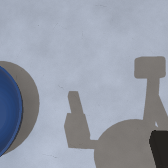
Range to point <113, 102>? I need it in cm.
29.3 cm
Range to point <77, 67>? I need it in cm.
31.2 cm
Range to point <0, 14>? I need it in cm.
35.3 cm
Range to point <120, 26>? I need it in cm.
31.9 cm
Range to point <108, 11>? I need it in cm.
32.8 cm
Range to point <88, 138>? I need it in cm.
28.6 cm
